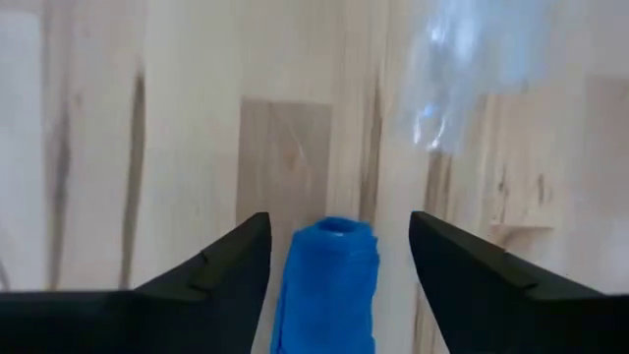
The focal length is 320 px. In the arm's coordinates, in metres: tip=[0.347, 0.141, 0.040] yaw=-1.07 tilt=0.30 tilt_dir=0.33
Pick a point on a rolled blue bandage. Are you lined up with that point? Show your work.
Rolled blue bandage: pixel (328, 285)
Going straight down, the gripper lands at: (329, 205)
Gap right in the picture: about -0.003 m
Gap up in the picture: about -0.029 m
Picture right, in the arm's axes = (cos(yaw), sin(yaw)) = (cos(-1.07), sin(-1.07)) = (0.480, -0.877)
Picture up, in the arm's axes = (-sin(yaw), cos(yaw)) = (0.877, 0.480)
Move = gap right * picture right + gap up * picture up = -0.003 * (0.480, -0.877) + (-0.029) * (0.877, 0.480) = (-0.027, -0.011) m
Goal = tip + move = (0.347, 0.141) + (-0.027, -0.011) = (0.320, 0.130) m
Length of the move = sqrt((-0.027)^2 + (-0.011)^2) = 0.029 m
Lined up (within 0.02 m)? 0.029 >= 0.02, so no
